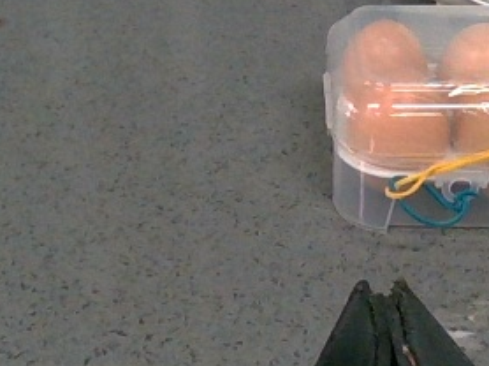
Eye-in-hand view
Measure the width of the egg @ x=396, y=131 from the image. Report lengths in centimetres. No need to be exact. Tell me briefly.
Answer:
Side to side, the width of the egg @ x=396, y=131 is about 4 centimetres.
